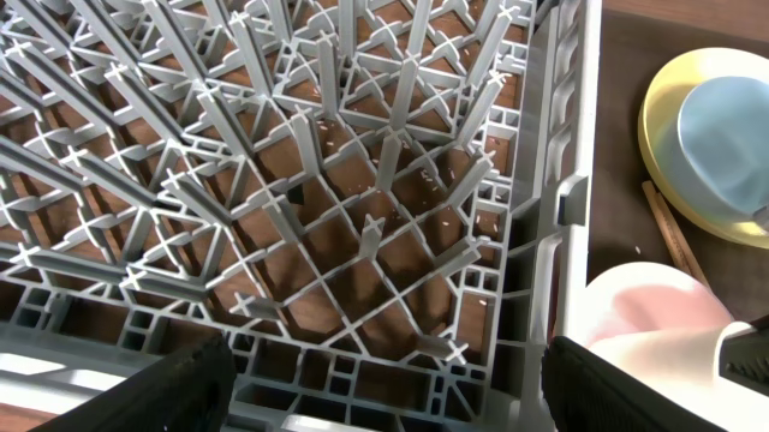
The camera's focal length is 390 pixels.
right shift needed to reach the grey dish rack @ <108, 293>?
no
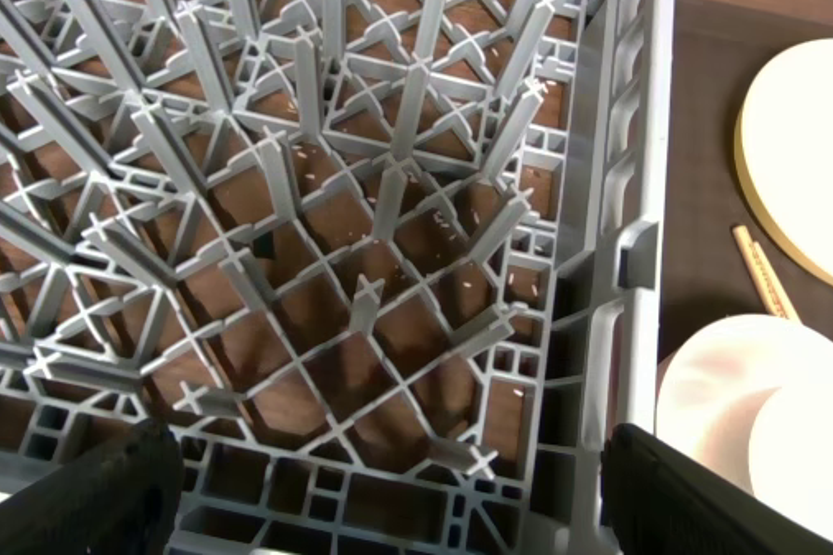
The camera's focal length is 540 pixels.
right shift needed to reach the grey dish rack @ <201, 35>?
no
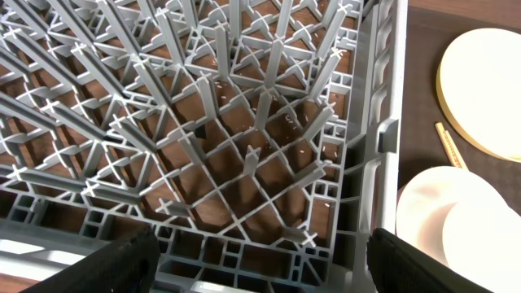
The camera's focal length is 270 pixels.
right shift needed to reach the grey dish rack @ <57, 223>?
no
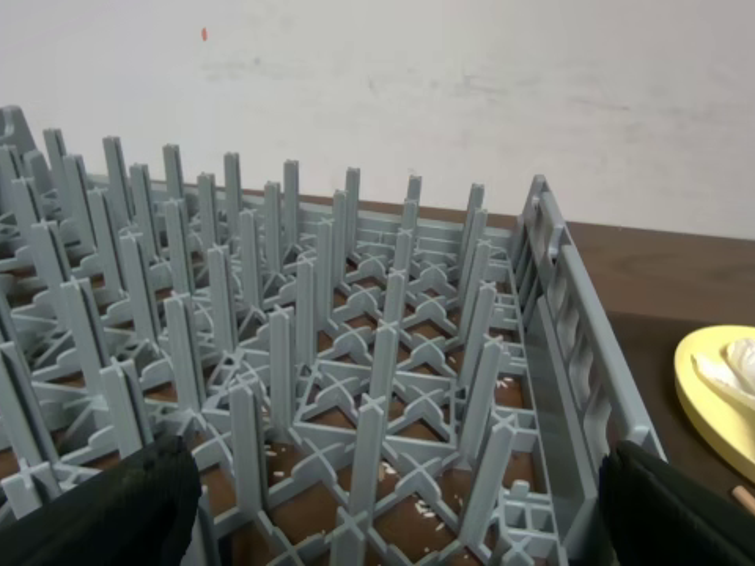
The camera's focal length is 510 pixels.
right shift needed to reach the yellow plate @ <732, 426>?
yes
